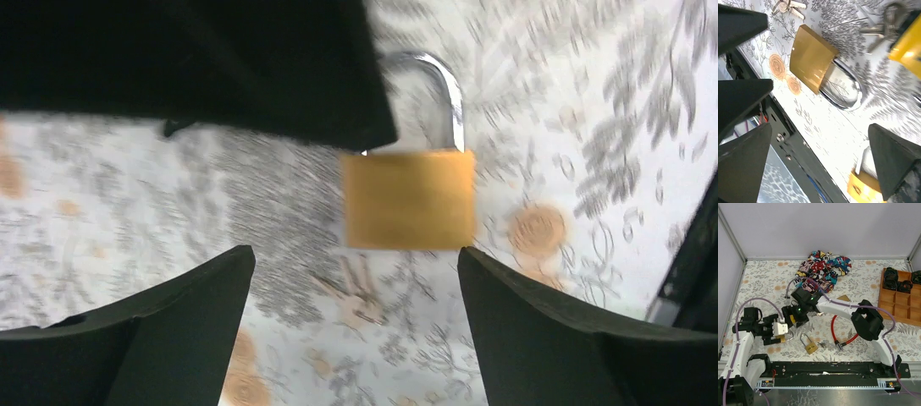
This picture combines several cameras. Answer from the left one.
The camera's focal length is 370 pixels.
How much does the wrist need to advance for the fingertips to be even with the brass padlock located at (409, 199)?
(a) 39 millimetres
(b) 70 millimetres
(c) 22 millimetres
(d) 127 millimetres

a

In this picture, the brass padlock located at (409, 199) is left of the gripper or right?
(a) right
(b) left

a

